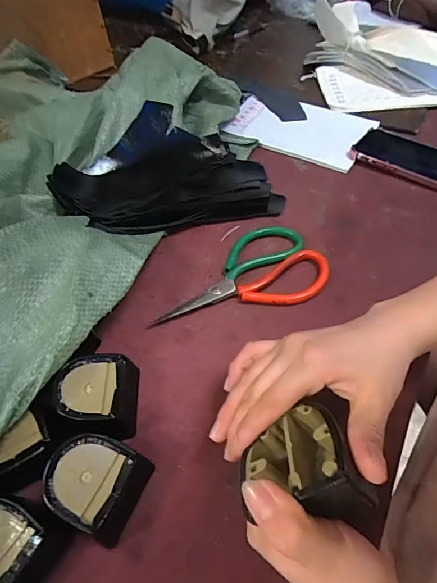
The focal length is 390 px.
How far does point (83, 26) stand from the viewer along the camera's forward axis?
66.4cm

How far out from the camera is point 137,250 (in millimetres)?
391

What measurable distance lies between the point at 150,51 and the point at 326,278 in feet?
1.41

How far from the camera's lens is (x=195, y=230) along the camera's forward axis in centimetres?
47.5

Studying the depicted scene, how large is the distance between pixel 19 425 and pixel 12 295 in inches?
4.05

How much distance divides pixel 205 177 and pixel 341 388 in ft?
1.11

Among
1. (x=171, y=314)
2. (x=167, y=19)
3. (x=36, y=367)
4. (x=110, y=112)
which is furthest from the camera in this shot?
(x=167, y=19)

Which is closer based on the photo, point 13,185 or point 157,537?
point 157,537

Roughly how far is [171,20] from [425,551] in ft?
3.16

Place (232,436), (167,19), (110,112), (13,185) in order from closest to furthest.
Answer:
(232,436), (13,185), (110,112), (167,19)

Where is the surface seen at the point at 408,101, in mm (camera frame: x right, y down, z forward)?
(296, -295, 612)

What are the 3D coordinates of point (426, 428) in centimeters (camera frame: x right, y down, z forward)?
(23.7, 15.6, 44.7)

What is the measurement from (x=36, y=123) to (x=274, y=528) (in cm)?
57.0

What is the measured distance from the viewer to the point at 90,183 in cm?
49.7

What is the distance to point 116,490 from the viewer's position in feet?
0.90

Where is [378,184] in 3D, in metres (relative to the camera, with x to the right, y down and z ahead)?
(0.208, -0.139, 0.511)

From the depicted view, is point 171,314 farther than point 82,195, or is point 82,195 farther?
point 82,195

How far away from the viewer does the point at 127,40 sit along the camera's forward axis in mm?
896

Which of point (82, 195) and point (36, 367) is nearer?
point (36, 367)

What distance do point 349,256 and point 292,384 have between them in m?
0.24

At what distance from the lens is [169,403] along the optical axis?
0.34 meters

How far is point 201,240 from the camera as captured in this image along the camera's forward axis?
1.523ft

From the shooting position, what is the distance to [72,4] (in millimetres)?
631
